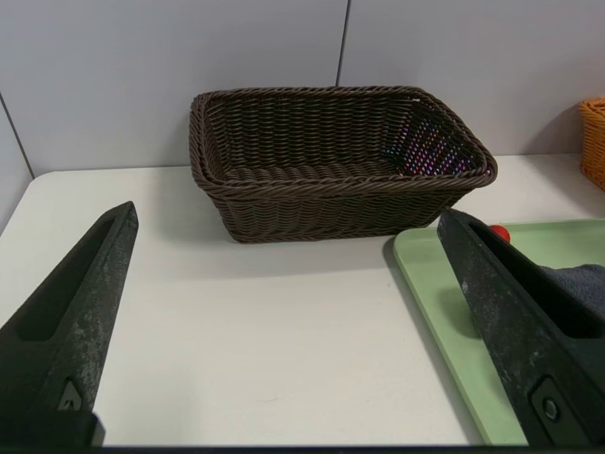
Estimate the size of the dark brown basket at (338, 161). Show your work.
Physical size ≈ 29.0 cm
Edge pixels: (191, 167), (491, 156)
Apparent size = sqrt((491 - 191)^2 + (167 - 156)^2) = 300 px
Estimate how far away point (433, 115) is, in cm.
47.8
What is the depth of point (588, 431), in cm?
6.7
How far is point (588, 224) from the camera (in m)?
0.465
